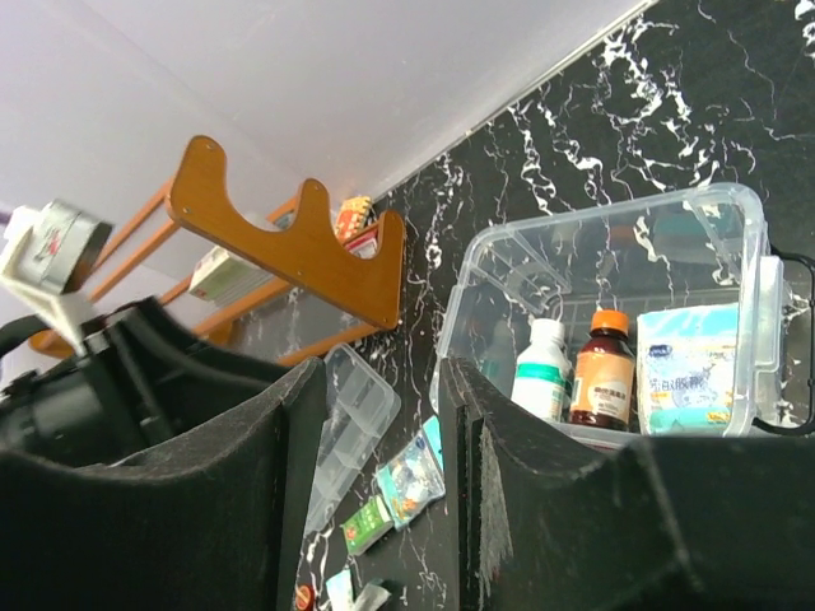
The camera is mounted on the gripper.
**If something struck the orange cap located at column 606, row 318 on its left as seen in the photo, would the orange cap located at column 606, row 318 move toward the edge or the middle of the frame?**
the edge

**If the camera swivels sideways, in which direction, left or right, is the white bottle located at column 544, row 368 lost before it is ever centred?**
left

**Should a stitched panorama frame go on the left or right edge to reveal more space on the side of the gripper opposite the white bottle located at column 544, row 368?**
left

